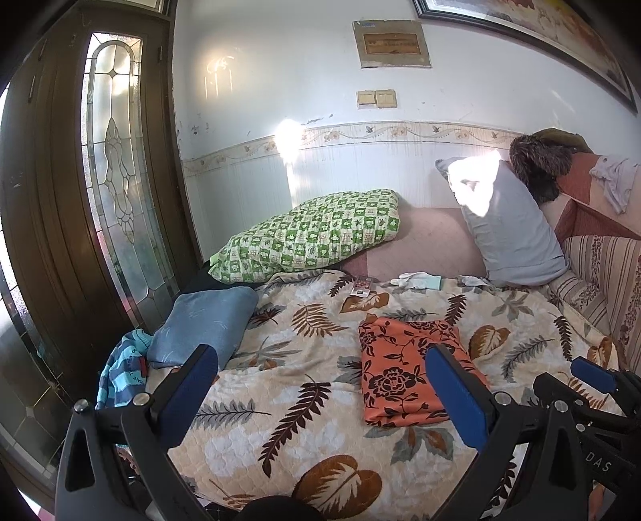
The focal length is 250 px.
**Question:** Find a leaf-patterned bedspread. Give the pixel, then the depth in centimetres.
**Answer:** (305, 345), 58.0 centimetres

**Question:** At which pixel can you see the striped teal garment, and how far away, in centimetres?
**Answer:** (120, 369), 40.4 centimetres

**Question:** how far is the surface at (386, 199) from the green checked pillow located at (313, 237) in real life
(Unit: centimetres)
**Answer:** 31.4 centimetres

**Question:** Give the pixel coordinates of a blue pillow.
**Answer:** (204, 325)

